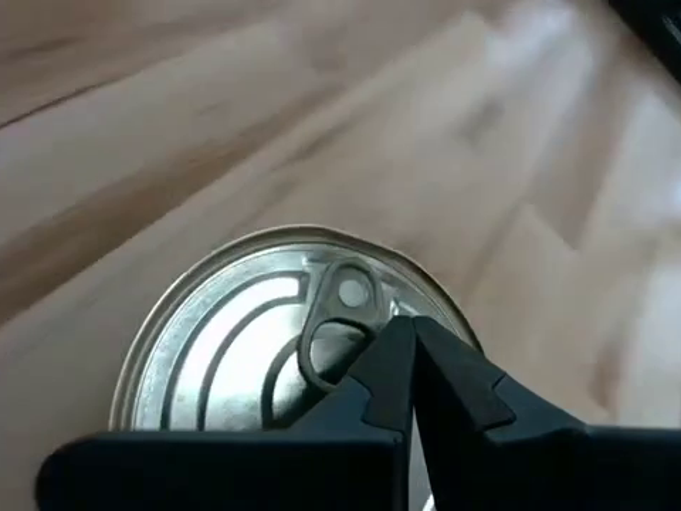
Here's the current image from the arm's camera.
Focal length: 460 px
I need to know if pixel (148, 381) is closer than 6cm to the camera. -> No
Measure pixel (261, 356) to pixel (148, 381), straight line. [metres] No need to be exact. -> 0.03m
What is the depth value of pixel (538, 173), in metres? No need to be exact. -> 0.24m
